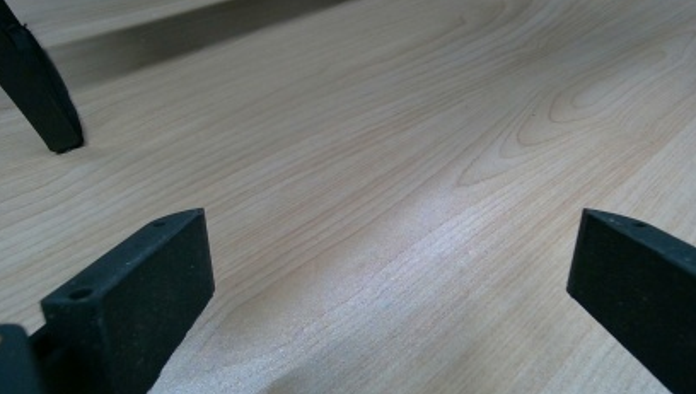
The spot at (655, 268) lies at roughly 6.9cm from the camera.
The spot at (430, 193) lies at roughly 17.5cm from the camera.
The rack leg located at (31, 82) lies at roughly 17.7cm from the camera.
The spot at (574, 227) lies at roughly 15.9cm from the camera.
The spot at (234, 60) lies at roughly 27.4cm from the camera.
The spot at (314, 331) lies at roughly 12.9cm from the camera.
